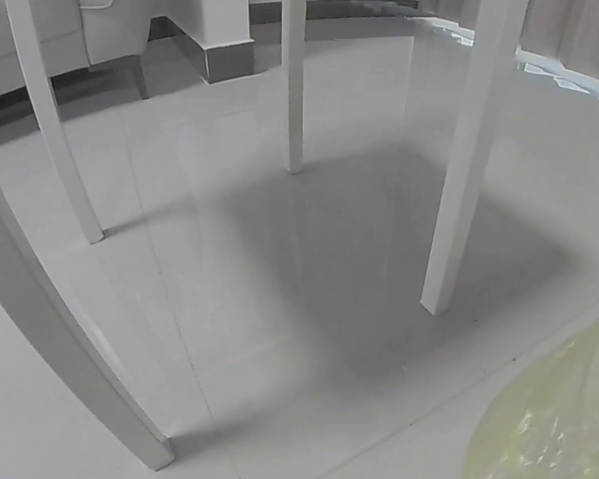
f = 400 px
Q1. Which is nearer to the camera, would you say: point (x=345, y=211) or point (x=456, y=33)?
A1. Point (x=345, y=211), it seems.

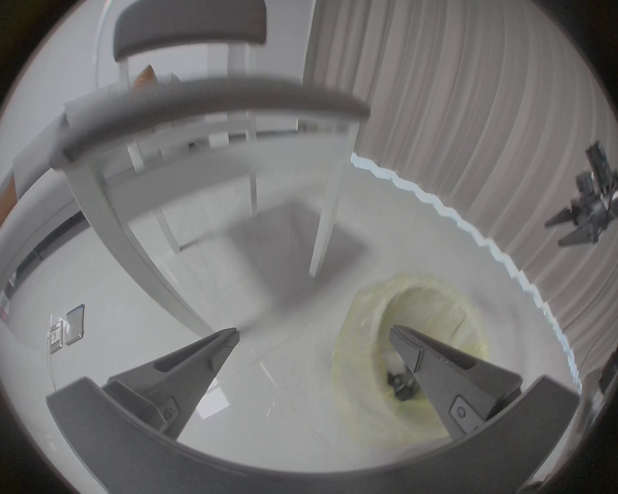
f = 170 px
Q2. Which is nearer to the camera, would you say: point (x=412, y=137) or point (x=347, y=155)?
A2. Point (x=347, y=155), it seems.

